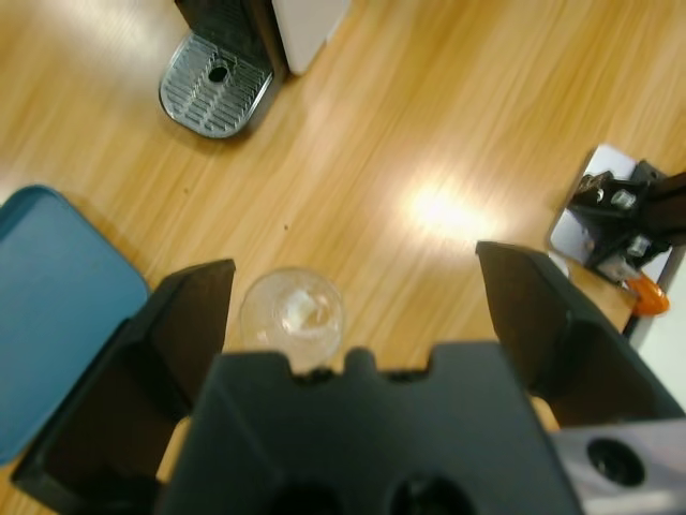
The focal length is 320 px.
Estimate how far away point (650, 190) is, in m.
0.26
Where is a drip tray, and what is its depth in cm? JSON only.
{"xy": [212, 90], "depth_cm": 27.2}
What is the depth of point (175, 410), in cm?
8.6
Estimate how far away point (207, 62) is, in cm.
27.2
